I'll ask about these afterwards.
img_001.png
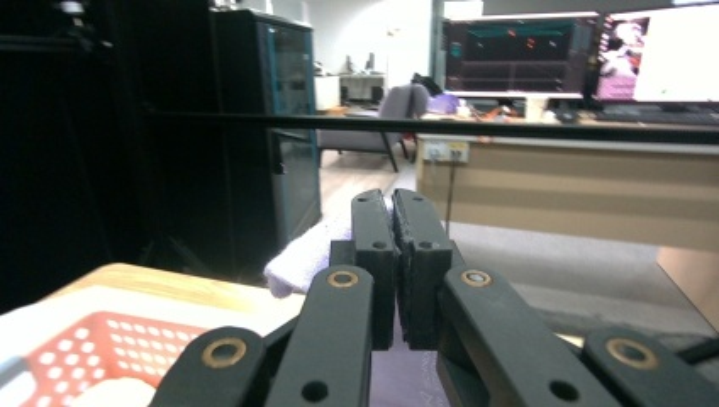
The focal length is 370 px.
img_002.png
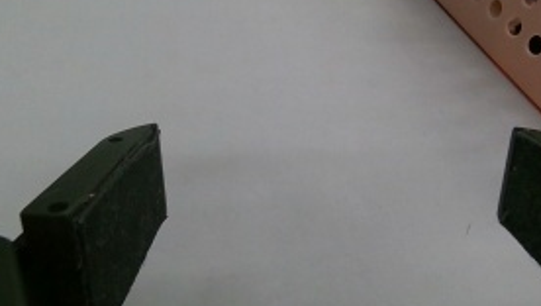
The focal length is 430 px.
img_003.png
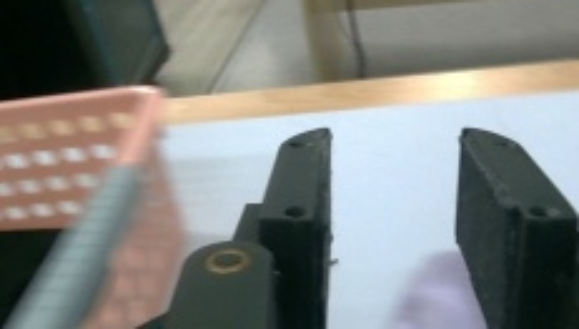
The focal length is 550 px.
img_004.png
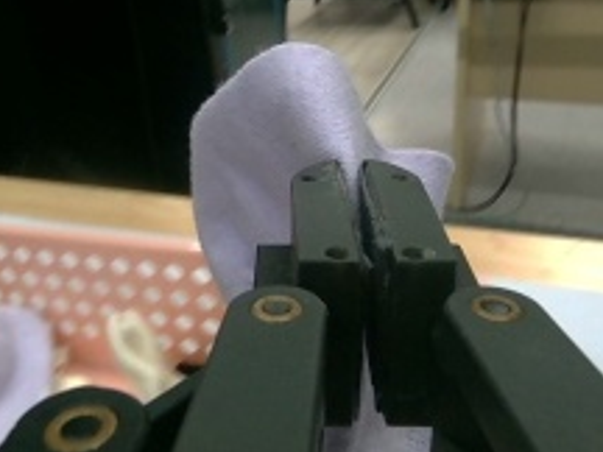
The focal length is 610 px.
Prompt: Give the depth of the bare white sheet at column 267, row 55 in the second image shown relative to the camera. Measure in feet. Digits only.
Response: 0.7

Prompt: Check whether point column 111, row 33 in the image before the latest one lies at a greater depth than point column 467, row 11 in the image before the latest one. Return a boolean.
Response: False

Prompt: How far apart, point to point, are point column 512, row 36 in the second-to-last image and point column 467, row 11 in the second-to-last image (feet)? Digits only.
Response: 1.1

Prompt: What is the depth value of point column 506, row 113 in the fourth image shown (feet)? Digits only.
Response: 5.0

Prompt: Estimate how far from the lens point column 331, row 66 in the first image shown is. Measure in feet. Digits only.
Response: 16.0

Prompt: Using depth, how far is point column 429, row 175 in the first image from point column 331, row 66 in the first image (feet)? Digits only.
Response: 12.5

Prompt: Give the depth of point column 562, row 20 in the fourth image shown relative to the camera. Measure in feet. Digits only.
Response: 4.3

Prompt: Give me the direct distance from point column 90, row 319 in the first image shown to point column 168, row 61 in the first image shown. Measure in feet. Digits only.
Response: 3.9

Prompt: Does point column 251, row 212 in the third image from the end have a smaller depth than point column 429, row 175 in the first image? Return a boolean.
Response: True

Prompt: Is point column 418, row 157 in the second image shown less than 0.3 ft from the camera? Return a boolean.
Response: False

